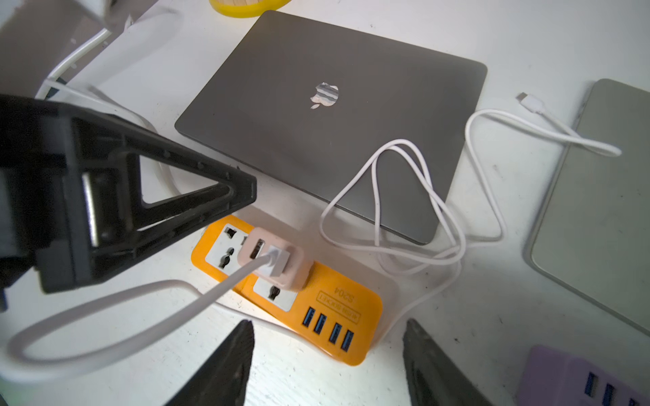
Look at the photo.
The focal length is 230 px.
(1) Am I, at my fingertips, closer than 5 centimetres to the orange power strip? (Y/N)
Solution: N
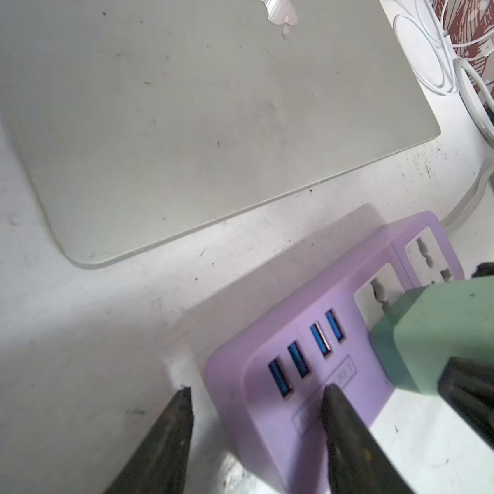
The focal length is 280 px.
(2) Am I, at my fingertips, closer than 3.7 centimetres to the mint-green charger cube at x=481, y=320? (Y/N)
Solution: N
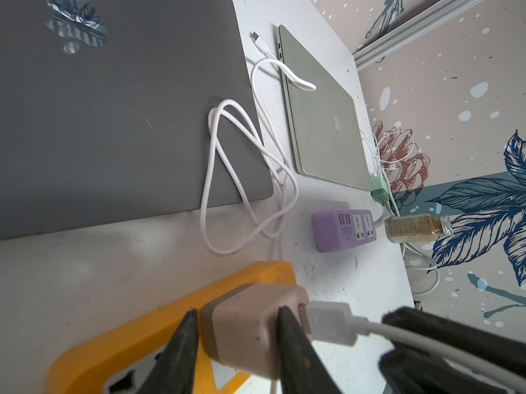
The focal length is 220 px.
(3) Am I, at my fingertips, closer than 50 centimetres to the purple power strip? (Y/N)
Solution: Y
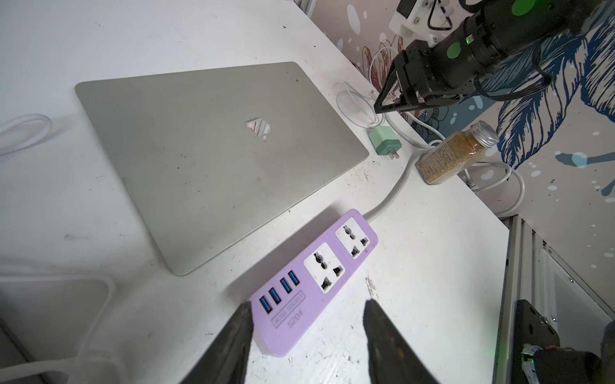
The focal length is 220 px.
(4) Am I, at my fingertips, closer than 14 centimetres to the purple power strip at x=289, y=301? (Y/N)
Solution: Y
